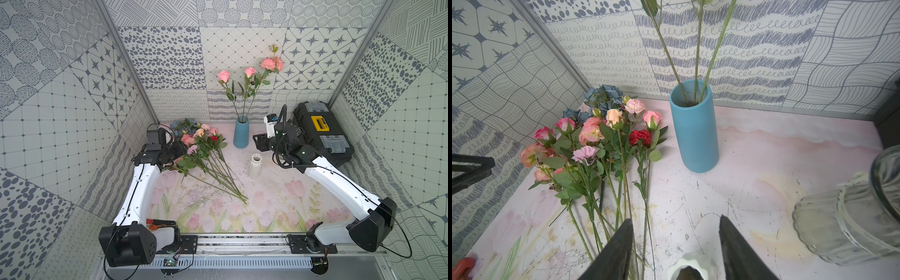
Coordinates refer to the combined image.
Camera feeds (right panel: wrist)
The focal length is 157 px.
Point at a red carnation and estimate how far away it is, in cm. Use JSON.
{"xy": [640, 137], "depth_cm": 44.6}
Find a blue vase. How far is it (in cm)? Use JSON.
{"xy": [694, 131], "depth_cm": 27.7}
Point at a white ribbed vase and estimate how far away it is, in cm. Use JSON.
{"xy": [691, 263], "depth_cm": 17.2}
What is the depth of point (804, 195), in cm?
33.3
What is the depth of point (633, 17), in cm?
42.4
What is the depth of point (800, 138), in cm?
39.8
